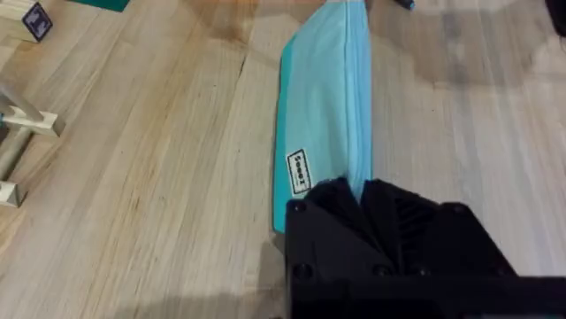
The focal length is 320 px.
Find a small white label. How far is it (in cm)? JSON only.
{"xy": [299, 174], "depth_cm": 24.6}
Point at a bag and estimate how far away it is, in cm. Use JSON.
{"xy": [323, 138], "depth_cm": 23.3}
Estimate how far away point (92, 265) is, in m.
0.246
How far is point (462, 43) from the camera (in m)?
0.390
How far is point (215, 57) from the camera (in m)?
0.347
